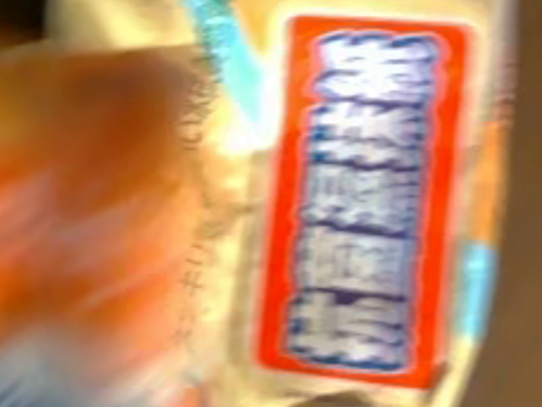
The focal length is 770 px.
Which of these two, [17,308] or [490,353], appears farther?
[490,353]

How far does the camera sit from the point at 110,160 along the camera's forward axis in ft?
0.431

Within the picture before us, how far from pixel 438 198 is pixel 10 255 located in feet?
0.324

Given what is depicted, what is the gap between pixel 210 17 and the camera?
0.163 metres

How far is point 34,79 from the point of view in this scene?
0.129 m

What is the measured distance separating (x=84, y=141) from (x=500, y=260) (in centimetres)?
19.2

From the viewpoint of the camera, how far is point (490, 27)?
0.181 meters

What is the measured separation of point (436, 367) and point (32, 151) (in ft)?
0.346

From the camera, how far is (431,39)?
17.7cm

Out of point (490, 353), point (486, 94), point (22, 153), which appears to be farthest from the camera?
point (490, 353)

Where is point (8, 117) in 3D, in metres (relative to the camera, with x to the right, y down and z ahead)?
(-0.045, -0.014, 0.127)

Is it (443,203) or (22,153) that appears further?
(443,203)

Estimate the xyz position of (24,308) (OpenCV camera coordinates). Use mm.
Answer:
(-42, 18, 129)

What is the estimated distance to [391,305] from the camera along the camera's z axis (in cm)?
18.1

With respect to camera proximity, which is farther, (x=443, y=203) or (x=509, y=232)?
(x=509, y=232)

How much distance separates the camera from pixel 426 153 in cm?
18.0

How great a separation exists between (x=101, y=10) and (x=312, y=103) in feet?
0.168

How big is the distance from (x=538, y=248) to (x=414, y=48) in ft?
0.470

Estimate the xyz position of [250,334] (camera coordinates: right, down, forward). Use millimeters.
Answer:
(-5, 29, 177)

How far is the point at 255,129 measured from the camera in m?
0.175

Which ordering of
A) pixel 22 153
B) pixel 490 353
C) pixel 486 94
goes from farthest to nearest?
1. pixel 490 353
2. pixel 486 94
3. pixel 22 153

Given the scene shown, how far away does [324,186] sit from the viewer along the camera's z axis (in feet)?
0.583
